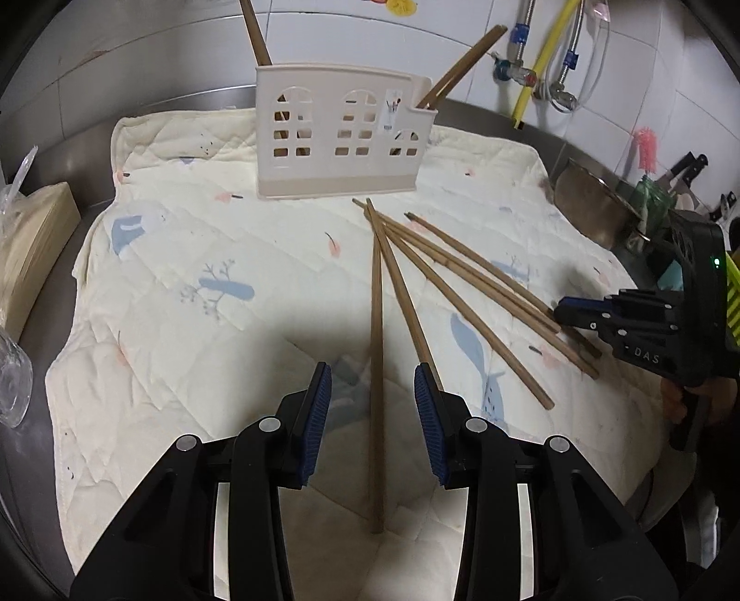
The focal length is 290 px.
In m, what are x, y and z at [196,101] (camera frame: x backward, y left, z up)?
(-0.233, 0.215, 0.242)

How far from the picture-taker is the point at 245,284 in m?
0.193

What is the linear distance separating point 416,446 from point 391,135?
0.279m

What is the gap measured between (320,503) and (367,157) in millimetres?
297

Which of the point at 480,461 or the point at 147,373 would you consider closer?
the point at 480,461

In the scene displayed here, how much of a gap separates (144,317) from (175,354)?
45 mm

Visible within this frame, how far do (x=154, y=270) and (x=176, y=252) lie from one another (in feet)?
0.086

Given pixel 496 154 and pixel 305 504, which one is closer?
pixel 305 504

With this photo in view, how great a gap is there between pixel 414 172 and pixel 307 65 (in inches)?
7.07

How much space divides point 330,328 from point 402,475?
0.101 m

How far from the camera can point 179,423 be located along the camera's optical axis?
119 mm

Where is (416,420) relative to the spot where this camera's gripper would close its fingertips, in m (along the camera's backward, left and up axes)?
(-0.018, -0.025, -0.034)

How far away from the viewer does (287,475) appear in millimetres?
64

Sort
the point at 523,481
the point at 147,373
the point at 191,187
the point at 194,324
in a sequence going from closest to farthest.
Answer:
the point at 523,481
the point at 147,373
the point at 194,324
the point at 191,187

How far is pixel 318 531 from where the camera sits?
0.099 meters

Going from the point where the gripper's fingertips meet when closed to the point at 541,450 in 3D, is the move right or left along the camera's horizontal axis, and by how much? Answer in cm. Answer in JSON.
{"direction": "right", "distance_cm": 5.2}

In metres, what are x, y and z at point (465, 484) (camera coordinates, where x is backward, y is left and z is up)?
(-0.065, -0.026, -0.052)

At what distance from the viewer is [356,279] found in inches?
8.48

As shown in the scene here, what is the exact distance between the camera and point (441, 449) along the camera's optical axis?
7.3 centimetres

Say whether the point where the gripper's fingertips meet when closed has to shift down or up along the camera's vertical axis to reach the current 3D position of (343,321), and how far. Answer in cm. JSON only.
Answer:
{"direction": "up", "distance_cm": 2.0}

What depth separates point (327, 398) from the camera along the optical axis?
0.112 m

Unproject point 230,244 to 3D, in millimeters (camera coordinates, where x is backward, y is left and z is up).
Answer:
(-217, 120, 46)

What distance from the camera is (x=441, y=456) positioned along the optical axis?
71 mm

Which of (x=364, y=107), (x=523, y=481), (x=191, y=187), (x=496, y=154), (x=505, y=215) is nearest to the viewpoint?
(x=523, y=481)

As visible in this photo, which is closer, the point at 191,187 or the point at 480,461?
the point at 480,461

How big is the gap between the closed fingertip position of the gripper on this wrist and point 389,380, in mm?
38

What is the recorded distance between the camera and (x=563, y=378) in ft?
0.585
